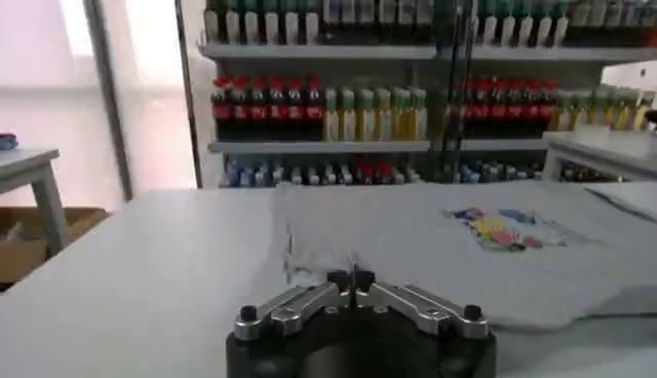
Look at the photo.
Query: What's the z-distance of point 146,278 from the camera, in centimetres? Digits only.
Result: 35.9
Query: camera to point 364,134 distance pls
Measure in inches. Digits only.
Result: 53.7
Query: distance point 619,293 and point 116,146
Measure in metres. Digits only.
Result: 2.145
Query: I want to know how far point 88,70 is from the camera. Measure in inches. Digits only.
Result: 69.1
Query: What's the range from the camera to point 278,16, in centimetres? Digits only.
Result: 123.5
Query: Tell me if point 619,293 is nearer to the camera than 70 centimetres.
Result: Yep
